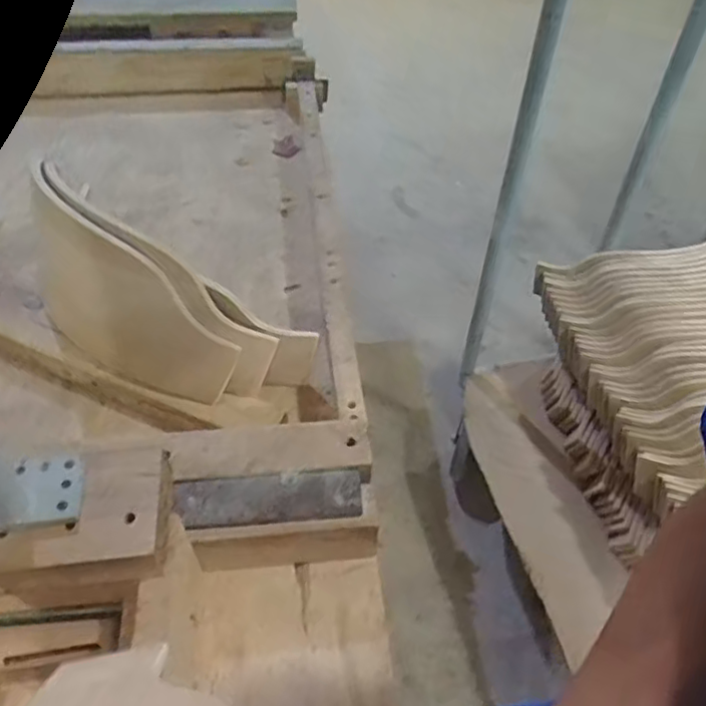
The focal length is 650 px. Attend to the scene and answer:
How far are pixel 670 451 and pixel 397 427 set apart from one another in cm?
85.8

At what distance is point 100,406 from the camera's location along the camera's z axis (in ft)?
2.737

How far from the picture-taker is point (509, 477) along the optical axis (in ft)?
4.690

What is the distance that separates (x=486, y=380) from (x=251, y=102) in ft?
2.740

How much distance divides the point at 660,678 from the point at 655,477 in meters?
0.958

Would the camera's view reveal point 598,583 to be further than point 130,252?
Yes

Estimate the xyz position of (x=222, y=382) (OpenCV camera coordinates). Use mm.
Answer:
(-157, 35, 784)

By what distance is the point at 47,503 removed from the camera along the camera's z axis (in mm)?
528

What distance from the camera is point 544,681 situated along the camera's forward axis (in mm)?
1421

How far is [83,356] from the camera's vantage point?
0.826 meters

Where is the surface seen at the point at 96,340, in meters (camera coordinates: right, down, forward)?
(-0.307, -0.015, 0.785)

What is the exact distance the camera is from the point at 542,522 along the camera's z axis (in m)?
1.386

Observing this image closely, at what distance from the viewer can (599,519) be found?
1.313 m

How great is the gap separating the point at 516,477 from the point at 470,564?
30.3 centimetres

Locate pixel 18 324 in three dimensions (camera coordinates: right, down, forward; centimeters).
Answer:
(-44.8, -3.8, 87.6)

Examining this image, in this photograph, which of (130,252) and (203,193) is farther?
(203,193)

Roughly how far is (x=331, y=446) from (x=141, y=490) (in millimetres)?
216

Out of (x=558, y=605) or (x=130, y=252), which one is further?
(x=558, y=605)

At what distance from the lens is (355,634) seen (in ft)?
2.139

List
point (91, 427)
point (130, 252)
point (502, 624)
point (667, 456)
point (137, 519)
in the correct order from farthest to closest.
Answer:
point (502, 624) > point (667, 456) > point (91, 427) > point (130, 252) > point (137, 519)

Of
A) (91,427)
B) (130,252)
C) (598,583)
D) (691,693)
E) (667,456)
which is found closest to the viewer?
(691,693)

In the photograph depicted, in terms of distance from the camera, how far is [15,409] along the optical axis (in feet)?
2.608

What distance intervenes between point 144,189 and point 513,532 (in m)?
1.009
